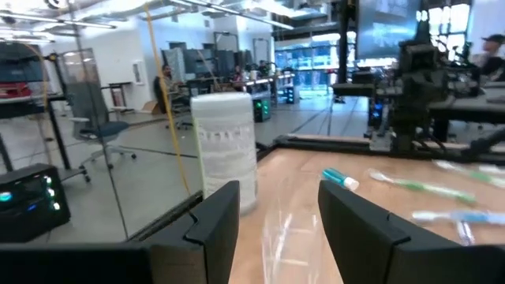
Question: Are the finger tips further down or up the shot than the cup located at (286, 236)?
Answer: In the shot, the finger tips appear further up.

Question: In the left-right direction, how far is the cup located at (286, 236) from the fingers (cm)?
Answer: 3.8 centimetres right, approximately.

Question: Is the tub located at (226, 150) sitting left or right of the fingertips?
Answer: Left, that's it.

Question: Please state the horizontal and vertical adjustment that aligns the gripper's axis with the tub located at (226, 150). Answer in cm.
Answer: Move the gripper 5.7 centimetres left and 9.8 centimetres down.

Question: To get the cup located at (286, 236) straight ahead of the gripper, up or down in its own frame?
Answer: For pointing at the cup located at (286, 236), the required vertical shift in the gripper's own frame is down.

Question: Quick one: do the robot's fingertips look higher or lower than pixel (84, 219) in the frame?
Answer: In the frame, the robot's fingertips appear higher than pixel (84, 219).

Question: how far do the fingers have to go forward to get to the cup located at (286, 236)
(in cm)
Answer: 22.8 centimetres forward.

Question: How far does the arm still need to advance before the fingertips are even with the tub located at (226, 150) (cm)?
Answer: It's 29.9 centimetres.

